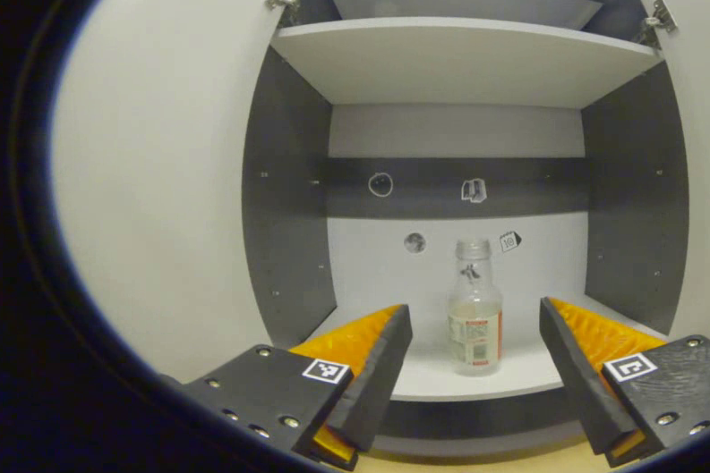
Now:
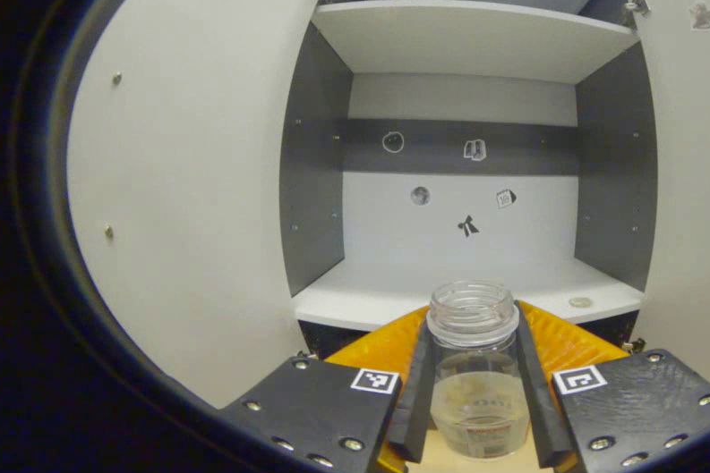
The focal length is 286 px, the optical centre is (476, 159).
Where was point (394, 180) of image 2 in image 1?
[384, 226]
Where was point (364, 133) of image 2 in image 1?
[348, 175]
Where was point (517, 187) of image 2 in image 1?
[521, 228]
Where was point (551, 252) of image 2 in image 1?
[561, 293]
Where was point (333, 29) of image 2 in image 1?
[302, 56]
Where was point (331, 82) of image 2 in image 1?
[302, 115]
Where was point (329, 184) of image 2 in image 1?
[312, 232]
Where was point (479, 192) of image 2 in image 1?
[480, 236]
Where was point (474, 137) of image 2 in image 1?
[471, 176]
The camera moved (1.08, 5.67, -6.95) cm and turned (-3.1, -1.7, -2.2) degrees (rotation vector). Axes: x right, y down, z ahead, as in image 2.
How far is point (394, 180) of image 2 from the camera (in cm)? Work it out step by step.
Match in image 1: (384, 226)
Lens distortion: too large to triangulate
Estimated depth ~ 55.7 cm
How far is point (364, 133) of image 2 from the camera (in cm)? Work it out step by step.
Match in image 1: (348, 175)
Lens distortion: too large to triangulate
Estimated depth ~ 55.4 cm
